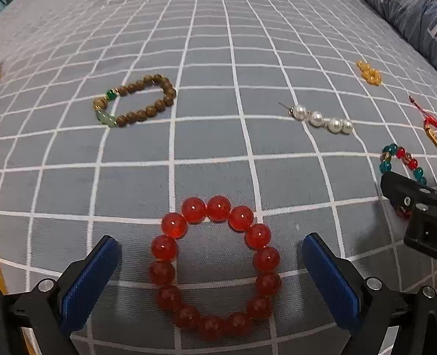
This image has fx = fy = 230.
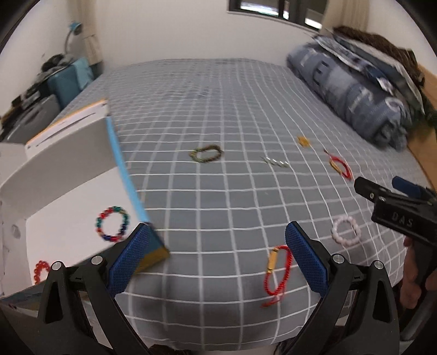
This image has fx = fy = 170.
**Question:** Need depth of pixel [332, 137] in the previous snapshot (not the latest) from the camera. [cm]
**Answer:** Around 15.9 cm.

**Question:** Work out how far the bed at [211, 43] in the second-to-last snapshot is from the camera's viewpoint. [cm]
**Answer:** Around 22.3 cm.

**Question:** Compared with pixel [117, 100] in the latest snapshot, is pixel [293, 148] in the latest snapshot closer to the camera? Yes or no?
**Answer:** Yes.

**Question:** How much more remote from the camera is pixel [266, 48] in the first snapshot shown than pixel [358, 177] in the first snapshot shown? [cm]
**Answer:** Around 8.1 cm.

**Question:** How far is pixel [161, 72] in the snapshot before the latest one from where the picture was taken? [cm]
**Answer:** Around 18.8 cm.

